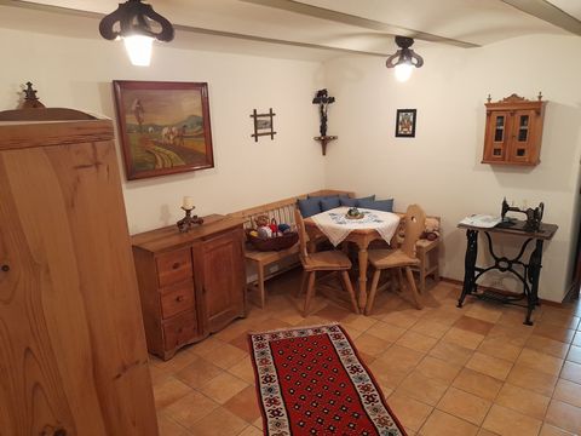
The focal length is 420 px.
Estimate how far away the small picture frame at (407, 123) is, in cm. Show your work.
Edge pixels: (405, 108), (405, 137)
True size: about 30.7 cm
Apparent size = 137 - 108 = 29 px
Distance = focal length * true size / apparent size = 420 * 30.7 / 29 = 444.6 cm
